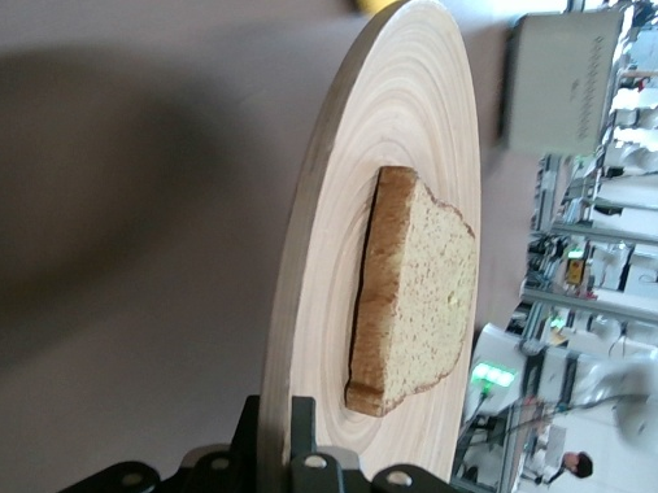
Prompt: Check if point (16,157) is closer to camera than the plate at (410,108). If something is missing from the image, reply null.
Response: Yes.

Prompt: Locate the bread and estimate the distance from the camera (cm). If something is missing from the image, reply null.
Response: (423,287), 24.4 centimeters

